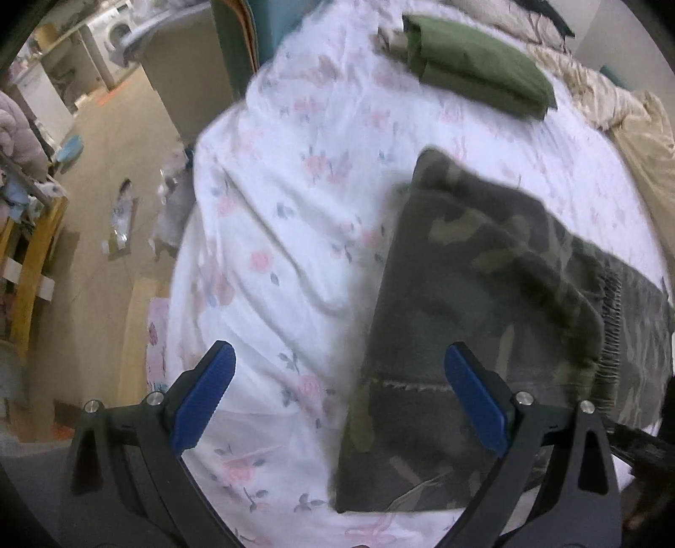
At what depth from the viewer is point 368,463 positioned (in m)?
0.131

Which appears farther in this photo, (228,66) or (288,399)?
(228,66)

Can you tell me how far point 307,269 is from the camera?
18.4 centimetres

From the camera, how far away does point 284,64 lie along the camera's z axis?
0.879ft

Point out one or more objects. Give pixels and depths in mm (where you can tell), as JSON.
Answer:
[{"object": "beige blanket", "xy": [633, 139]}, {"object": "folded olive-green garment", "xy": [477, 63]}, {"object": "white floral bedsheet", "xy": [295, 177], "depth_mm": 215}, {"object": "cluttered floor", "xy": [110, 202]}, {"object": "wooden rack", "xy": [30, 261]}]

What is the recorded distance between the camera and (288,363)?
0.519ft

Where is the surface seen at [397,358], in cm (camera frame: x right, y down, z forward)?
(3.7, 5.6, 15.5)

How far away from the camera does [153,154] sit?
818 millimetres

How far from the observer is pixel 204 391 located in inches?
3.02

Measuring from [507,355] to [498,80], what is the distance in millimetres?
385

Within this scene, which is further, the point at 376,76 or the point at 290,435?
the point at 376,76

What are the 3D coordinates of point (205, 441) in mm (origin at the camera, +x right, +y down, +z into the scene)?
(-96, 123, 139)

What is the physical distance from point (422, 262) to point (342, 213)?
0.077m

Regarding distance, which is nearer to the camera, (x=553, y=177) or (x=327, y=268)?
(x=327, y=268)

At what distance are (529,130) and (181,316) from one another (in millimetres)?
520

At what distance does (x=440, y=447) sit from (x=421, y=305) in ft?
0.334

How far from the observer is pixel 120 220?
672 mm

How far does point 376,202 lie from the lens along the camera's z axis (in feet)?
0.702
